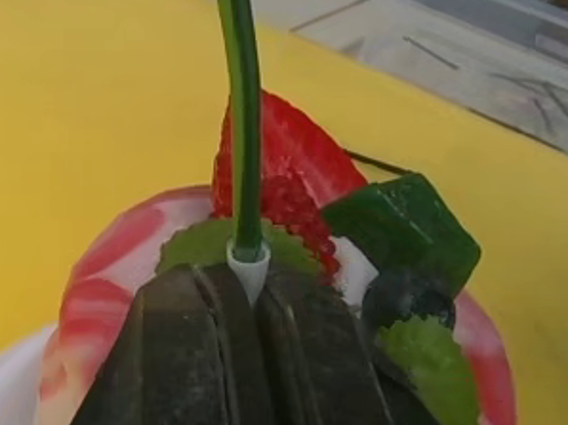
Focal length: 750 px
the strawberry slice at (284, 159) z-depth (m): 0.134
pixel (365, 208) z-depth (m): 0.124
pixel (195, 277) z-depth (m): 0.089
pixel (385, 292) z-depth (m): 0.112
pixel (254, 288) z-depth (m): 0.094
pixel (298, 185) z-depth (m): 0.129
